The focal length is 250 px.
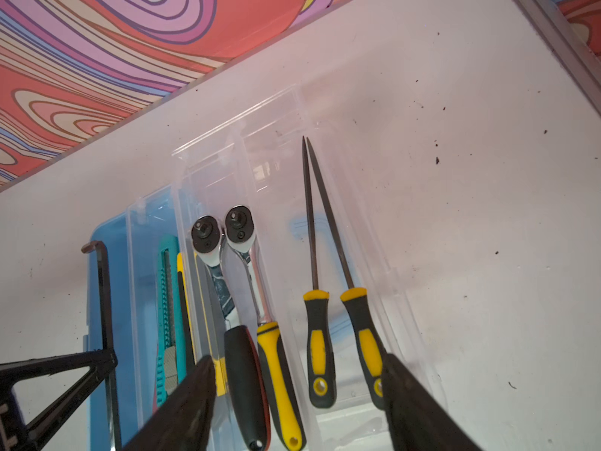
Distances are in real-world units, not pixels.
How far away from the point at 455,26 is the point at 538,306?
30.1 cm

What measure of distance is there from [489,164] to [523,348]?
6.31 inches

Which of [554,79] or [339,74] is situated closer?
[554,79]

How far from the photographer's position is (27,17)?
1.080 ft

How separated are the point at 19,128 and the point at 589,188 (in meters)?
0.833

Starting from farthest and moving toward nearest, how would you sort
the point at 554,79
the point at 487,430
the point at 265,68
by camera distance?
1. the point at 265,68
2. the point at 554,79
3. the point at 487,430

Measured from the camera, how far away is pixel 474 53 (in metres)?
0.292

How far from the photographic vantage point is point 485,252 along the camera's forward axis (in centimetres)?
24.2

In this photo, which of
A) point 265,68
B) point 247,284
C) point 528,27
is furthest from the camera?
point 265,68

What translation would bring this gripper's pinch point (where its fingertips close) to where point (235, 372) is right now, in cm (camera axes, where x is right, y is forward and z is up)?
(-3.8, 6.4, -3.7)

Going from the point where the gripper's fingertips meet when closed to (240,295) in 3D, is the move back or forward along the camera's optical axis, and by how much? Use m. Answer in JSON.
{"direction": "forward", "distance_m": 0.085}

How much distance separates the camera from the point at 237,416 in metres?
0.151

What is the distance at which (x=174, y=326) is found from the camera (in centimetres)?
22.2

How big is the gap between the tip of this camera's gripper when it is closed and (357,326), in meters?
0.065

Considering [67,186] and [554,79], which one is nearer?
[554,79]

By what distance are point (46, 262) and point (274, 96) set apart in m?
0.478

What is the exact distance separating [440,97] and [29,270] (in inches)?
27.59

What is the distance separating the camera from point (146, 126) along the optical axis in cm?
43.7

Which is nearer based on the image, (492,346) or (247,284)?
(247,284)

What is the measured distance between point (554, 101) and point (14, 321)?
0.809m

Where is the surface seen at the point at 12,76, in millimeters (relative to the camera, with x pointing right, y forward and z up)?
(-456, 383, 222)

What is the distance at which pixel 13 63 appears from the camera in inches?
14.49

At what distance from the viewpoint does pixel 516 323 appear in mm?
222

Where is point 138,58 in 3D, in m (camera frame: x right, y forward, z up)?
(-0.266, 0.403, 0.256)

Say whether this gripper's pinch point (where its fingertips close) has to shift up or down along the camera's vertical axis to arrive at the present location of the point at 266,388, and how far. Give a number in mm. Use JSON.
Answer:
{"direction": "down", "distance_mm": 41}

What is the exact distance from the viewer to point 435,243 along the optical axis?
0.256 metres

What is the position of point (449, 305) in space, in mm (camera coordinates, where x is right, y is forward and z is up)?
(139, 239, -70)
